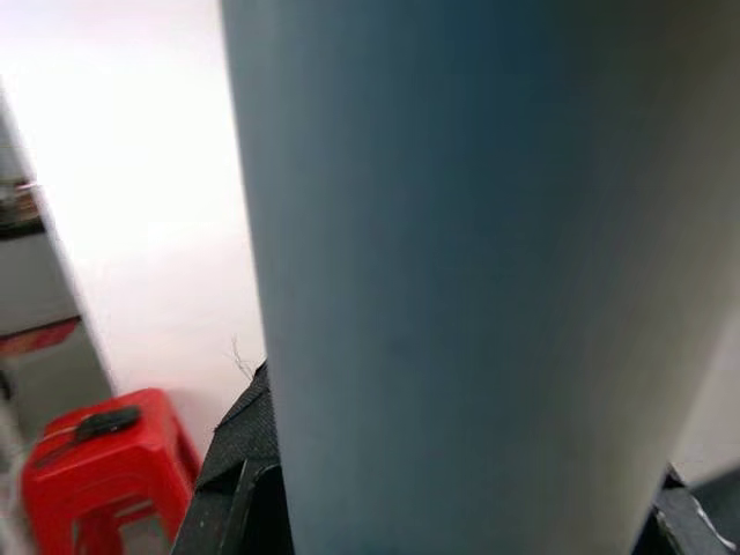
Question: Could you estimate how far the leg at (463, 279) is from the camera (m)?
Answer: about 0.046 meters

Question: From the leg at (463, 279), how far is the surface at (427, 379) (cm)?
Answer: about 1.2 centimeters

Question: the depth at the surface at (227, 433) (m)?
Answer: about 0.078 meters

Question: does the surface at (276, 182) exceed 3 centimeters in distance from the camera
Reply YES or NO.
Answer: YES

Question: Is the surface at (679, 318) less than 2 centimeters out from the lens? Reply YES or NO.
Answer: NO

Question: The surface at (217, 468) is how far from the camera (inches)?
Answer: about 2.8 inches

